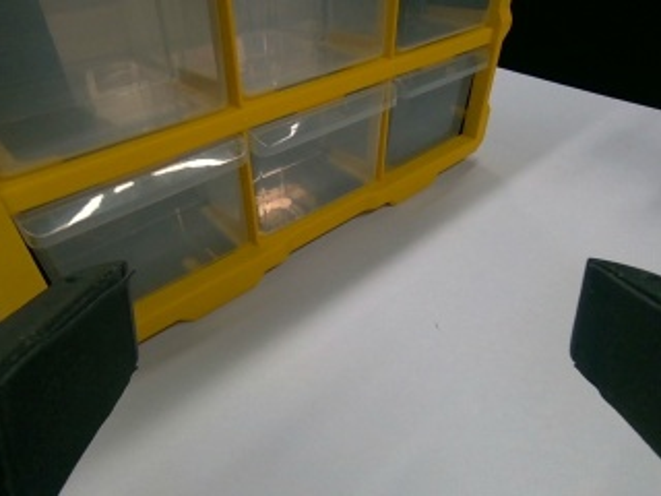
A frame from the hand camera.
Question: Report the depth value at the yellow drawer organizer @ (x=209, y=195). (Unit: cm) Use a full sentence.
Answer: From the lens, the yellow drawer organizer @ (x=209, y=195) is about 25.6 cm away.

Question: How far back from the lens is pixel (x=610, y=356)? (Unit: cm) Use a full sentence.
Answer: Pixel (x=610, y=356) appears at a camera distance of 8.4 cm.

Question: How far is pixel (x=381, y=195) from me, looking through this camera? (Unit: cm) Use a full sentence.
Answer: Relative to the camera, pixel (x=381, y=195) sits at a depth of 35.7 cm.

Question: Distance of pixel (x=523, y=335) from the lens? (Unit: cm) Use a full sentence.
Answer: Pixel (x=523, y=335) has a depth from the camera of 27.5 cm.

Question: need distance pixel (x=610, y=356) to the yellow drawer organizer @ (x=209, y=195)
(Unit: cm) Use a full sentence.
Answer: Between pixel (x=610, y=356) and the yellow drawer organizer @ (x=209, y=195), the distance is 21.6 cm.

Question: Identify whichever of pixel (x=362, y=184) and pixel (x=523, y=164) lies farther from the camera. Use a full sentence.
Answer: Of pixel (x=362, y=184) and pixel (x=523, y=164), the one farther from the camera is pixel (x=523, y=164).

